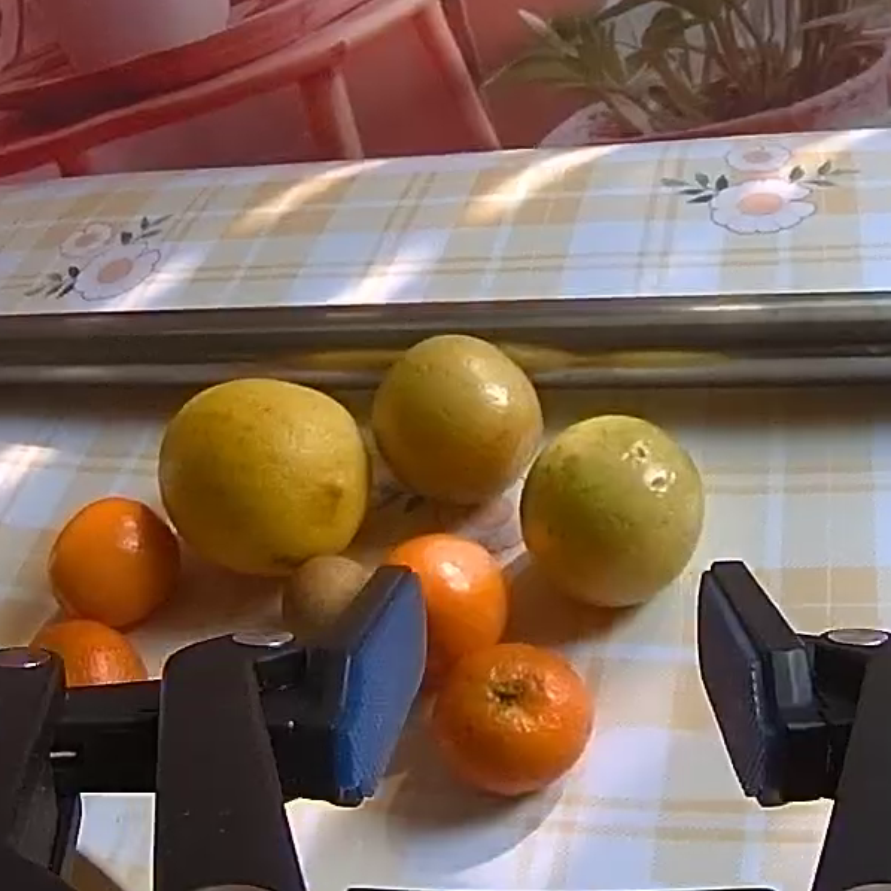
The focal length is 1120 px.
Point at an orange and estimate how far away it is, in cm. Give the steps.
Location: (513, 717)
Edge pixels: (432, 720), (593, 720)
Size in the image = 593 - 432 = 161 px
Physical size ≈ 3.7 cm
Distance = focal length · physical size / size in the image = 1120 · 3.7 / 161 = 25.7 cm
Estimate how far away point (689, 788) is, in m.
0.243
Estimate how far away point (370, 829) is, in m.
0.246
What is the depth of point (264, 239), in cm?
45.4
